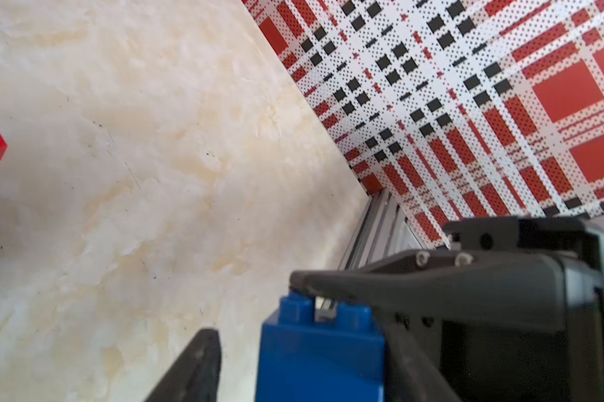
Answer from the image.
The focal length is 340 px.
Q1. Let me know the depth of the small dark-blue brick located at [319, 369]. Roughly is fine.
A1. 0.09 m.

